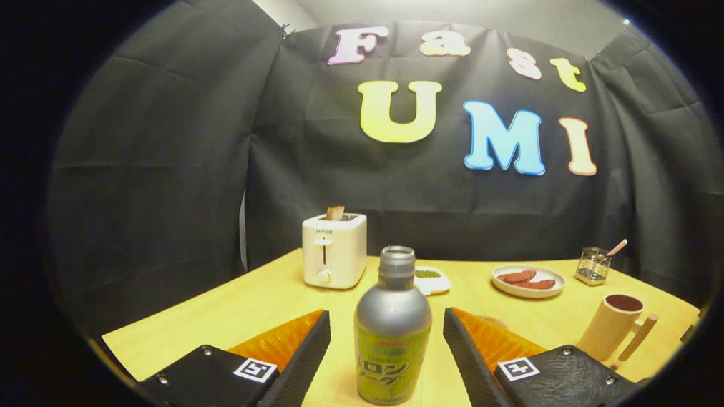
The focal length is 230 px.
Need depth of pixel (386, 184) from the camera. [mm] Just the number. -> 789
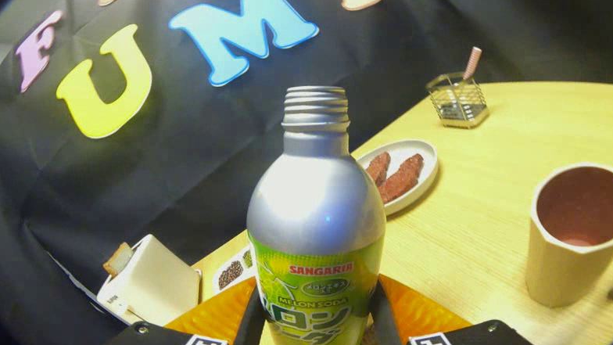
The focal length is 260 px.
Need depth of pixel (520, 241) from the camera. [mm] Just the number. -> 191
